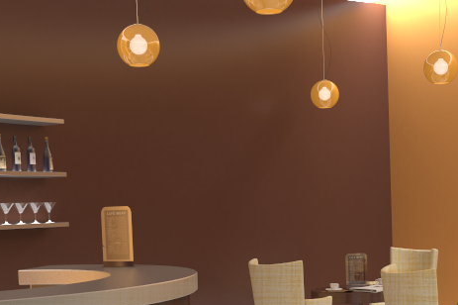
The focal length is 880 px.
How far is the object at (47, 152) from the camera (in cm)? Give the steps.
Edges: (46, 136), (46, 172)
Real size ≈ 30.2 cm
Size in pixels = 172 − 136 = 36 px
Depth = focal length × real size / size in pixels = 880 × 30.2 / 36 = 738.2 cm
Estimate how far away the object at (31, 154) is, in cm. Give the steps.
Edges: (30, 136), (31, 171)
Real size ≈ 29.1 cm
Size in pixels = √((31 − 30)² + (171 − 136)²) = 35 px
Depth = focal length × real size / size in pixels = 880 × 29.1 / 35 = 731.7 cm
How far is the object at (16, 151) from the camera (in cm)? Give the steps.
Edges: (14, 135), (14, 171)
Real size ≈ 29.6 cm
Size in pixels = 171 − 135 = 36 px
Depth = focal length × real size / size in pixels = 880 × 29.6 / 36 = 723.6 cm
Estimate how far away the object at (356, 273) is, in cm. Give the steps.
Edges: (356, 253), (357, 286)
Real size ≈ 32.1 cm
Size in pixels = √((357 − 356)² + (286 − 253)²) = 33 px
Depth = focal length × real size / size in pixels = 880 × 32.1 / 33 = 856.0 cm
